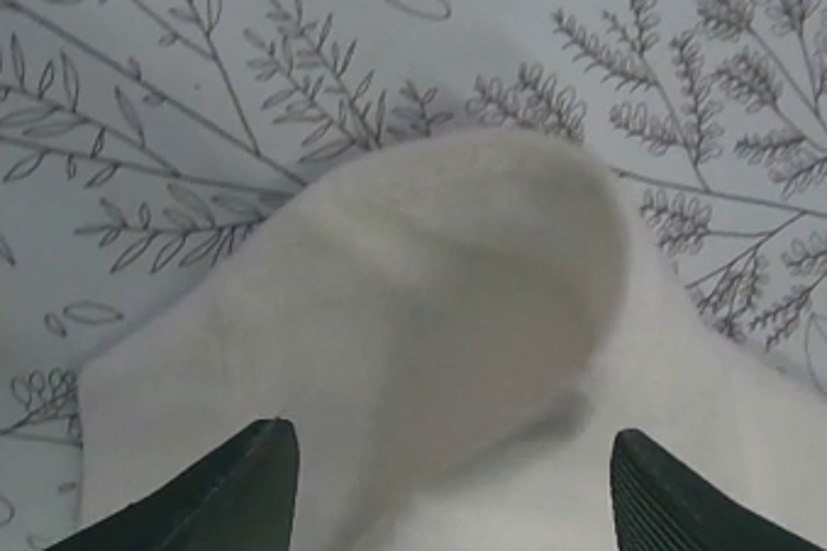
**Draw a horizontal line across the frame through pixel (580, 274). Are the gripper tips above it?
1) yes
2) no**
2

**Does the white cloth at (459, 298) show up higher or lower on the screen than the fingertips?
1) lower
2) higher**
2

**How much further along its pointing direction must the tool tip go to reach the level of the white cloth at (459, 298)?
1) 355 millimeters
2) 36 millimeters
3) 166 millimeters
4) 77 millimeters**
2

